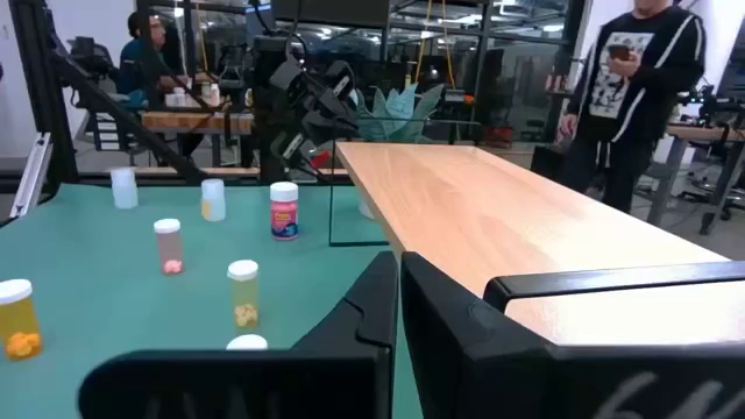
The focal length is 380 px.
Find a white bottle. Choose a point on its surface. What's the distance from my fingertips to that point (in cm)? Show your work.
Where the fingertips would meet: pixel (407, 271), depth ≈ 10.9 cm
White bottle: pixel (122, 175), depth ≈ 59.5 cm
Forward = object depth - fingertip depth = 59.5 - 10.9 = 48.6 cm
Right of the fingertips ≈ -40.4 cm
Down from the fingertips ≈ -6.9 cm
Straight-line distance = √(forward² + right² + down²) = √(48.6² + (-40.4)² + (-6.9)²) = 63.6 cm
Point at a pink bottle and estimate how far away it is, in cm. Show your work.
Location: (283, 190)
Opposite edges: (284, 182), (284, 240)
Apparent size = 240 - 182 = 58 px
True size ≈ 8.3 cm
Distance from the camera = focal length · true size / apparent size = 380 · 8.3 / 58 = 54.4 cm
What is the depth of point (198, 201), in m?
0.650
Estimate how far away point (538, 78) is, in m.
4.614
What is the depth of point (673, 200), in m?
3.150
